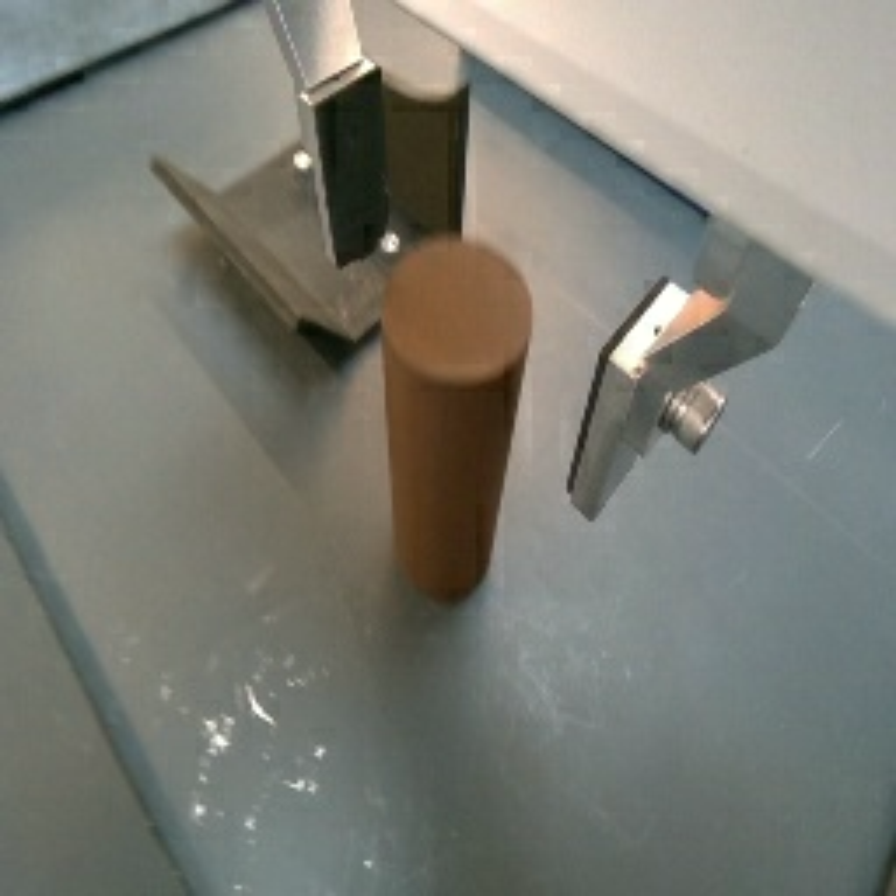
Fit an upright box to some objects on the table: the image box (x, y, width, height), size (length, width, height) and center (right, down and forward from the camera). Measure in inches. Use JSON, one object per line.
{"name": "brown wooden cylinder", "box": [382, 238, 150, 360], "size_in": [1.5, 1.4, 4.0], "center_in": [0.0, 0.1, 7.2]}

